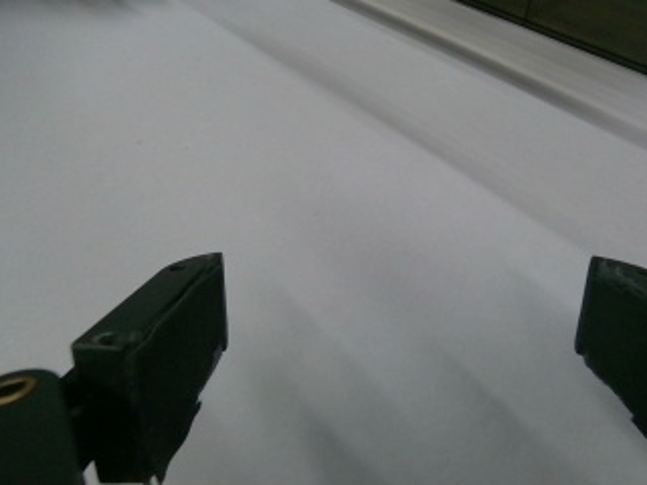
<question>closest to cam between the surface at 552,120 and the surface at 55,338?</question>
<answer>The surface at 55,338</answer>
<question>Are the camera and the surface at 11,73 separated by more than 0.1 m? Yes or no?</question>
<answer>Yes</answer>
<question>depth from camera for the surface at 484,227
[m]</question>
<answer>~0.157 m</answer>
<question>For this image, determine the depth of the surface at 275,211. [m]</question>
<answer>~0.171 m</answer>
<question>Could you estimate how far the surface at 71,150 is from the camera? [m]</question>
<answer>~0.204 m</answer>
